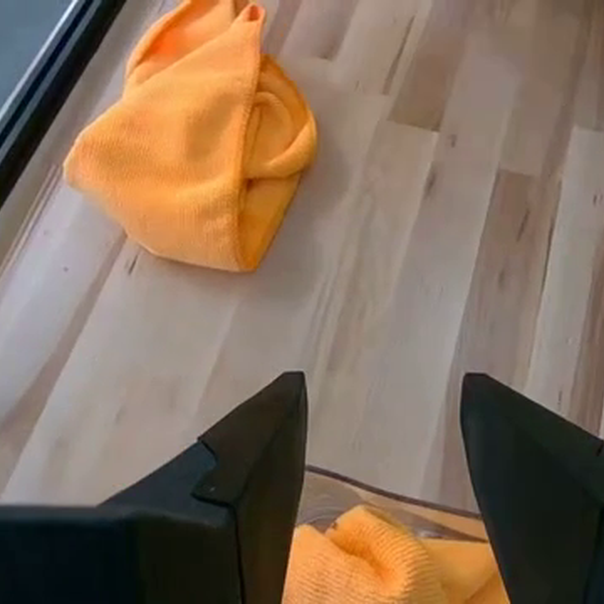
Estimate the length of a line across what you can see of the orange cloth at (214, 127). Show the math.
Actual span ≈ 14.7 cm
Edges: (141, 243), (261, 55)
Apparent span = √((261 − 141)² + (243 − 55)²) = 223 px
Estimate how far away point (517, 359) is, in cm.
32.0
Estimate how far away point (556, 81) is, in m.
0.40
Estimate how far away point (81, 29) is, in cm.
41.1
